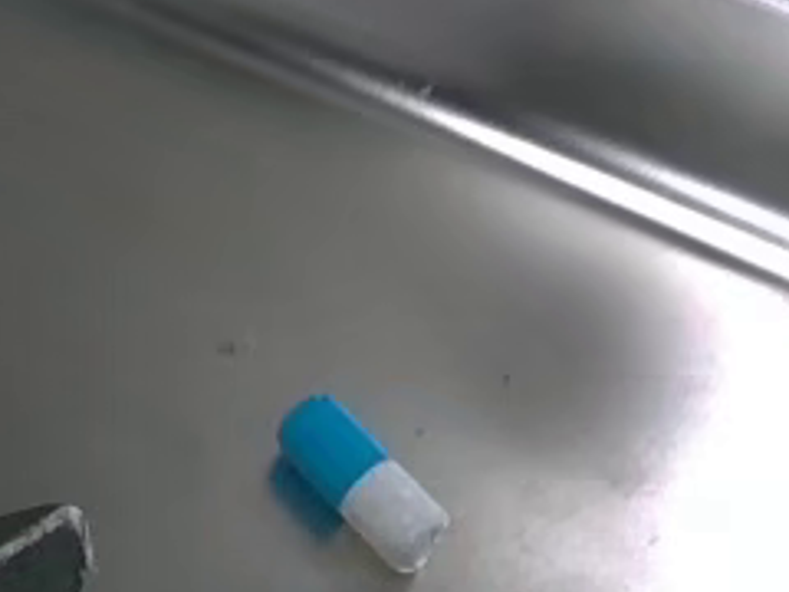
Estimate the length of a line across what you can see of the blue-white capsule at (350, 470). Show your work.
Physical size ≈ 1.8 cm
Edges: (291, 411), (428, 549)
Apparent size = sqrt((428 - 291)^2 + (549 - 411)^2) = 194 px
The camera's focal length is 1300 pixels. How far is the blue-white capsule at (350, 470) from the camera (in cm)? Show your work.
Distance = focal length * physical size / apparent size = 1300 * 1.8 / 194 = 12.1 cm
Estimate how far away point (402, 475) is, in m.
0.120
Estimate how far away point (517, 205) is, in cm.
15.3
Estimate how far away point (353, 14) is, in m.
0.159
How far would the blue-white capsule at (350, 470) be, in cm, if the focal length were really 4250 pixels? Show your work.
Distance = focal length * physical size / apparent size = 4250 * 1.8 / 194 = 39.4 cm
